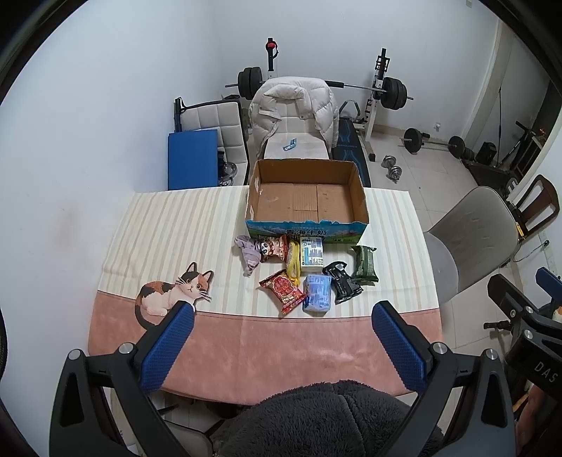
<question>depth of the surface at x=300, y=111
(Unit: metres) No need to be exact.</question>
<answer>1.23 m</answer>
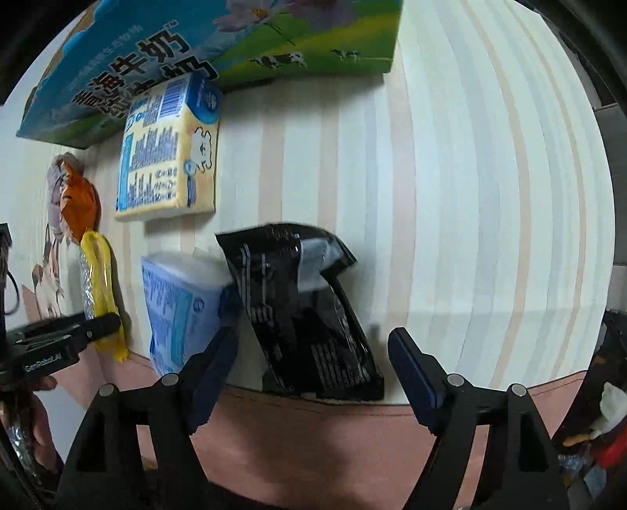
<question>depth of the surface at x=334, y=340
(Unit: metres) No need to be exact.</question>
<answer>0.10 m</answer>
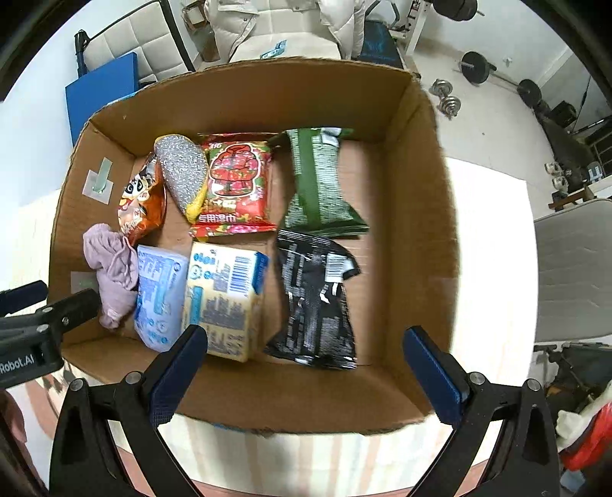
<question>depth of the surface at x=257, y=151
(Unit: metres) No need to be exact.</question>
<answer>0.25 m</answer>
